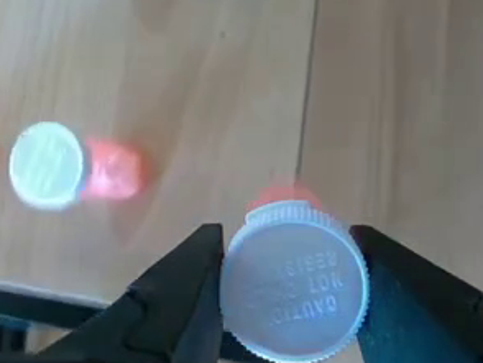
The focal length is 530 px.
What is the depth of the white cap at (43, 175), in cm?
16.8
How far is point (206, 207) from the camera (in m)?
0.218
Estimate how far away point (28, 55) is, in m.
0.238
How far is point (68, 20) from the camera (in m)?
0.235
